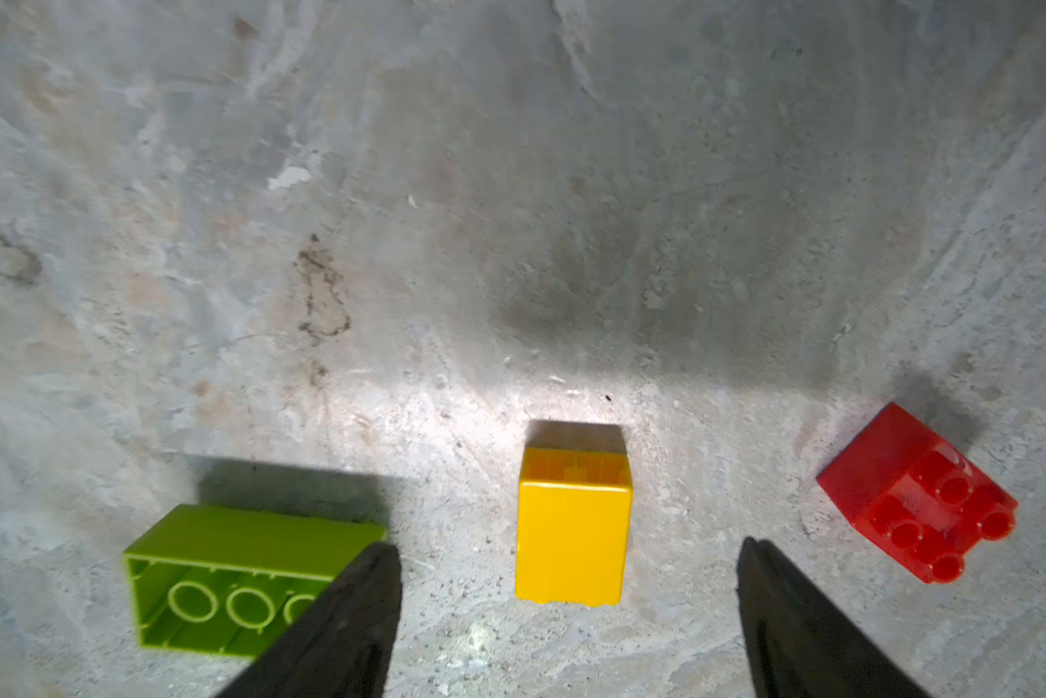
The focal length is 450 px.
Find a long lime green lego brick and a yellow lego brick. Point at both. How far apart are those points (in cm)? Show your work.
Long lime green lego brick: pixel (227, 571), depth ≈ 13.1 cm
Yellow lego brick: pixel (573, 486), depth ≈ 12.3 cm
Offset in the image plane ≈ 10.5 cm
Depth offset = 13.1 − 12.3 = 0.8 cm
Straight-line distance = √(offset in the image plane² + depth offset²) = √(10.5² + 0.8²) = 10.5 cm
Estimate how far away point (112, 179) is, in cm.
11.9
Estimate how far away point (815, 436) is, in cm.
13.9
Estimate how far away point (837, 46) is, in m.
0.11
